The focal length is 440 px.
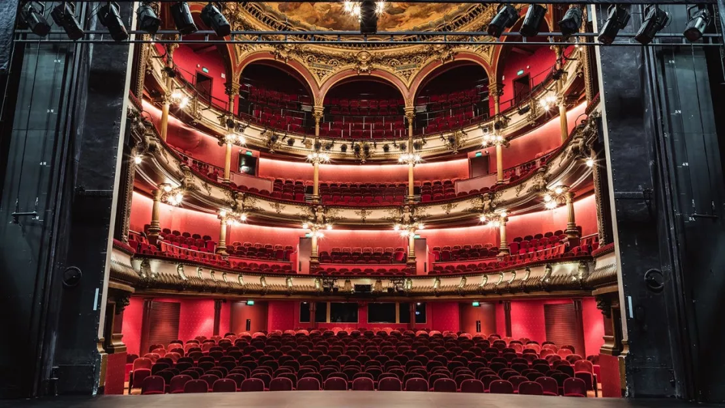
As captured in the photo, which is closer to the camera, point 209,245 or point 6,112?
point 6,112

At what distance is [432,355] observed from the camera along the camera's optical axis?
10.6 meters

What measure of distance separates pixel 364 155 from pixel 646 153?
641 inches

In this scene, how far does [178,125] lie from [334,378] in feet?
51.3

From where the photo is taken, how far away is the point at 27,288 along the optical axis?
5.97 metres

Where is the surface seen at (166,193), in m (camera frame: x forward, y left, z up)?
(15.11, 6.73, 0.35)

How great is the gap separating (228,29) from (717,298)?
7712 mm

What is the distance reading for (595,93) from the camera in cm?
1005

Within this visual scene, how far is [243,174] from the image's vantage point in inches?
857

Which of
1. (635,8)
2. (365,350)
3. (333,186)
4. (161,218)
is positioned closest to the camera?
(635,8)

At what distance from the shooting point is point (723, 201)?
6164 mm

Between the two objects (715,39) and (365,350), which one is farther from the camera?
(365,350)

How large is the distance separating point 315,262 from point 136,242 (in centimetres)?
937

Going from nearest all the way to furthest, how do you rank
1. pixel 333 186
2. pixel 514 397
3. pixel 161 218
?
pixel 514 397
pixel 161 218
pixel 333 186

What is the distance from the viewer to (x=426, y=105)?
976 inches

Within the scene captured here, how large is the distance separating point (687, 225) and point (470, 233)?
52.7ft

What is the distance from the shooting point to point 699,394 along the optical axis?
5762 millimetres

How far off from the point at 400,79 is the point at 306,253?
34.4ft

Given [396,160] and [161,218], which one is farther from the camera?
[396,160]

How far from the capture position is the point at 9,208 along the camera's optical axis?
6121 millimetres

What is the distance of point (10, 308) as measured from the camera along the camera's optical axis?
19.3 ft

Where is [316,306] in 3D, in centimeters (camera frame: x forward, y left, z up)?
(1962, 206, -460)

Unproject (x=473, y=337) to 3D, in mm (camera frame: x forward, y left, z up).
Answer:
(14258, -3618, -4339)
